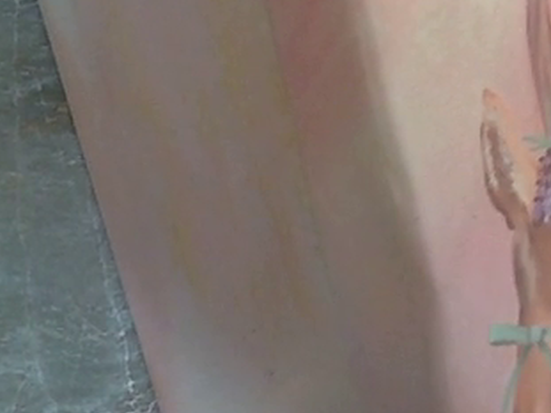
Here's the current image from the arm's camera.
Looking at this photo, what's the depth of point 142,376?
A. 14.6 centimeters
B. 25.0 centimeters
A
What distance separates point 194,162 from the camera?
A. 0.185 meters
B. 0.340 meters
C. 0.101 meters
C
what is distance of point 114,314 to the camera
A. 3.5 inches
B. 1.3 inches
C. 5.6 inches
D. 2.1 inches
C
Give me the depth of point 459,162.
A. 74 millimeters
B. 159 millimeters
A
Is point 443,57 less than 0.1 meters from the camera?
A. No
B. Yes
B
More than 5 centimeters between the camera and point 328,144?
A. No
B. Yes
B
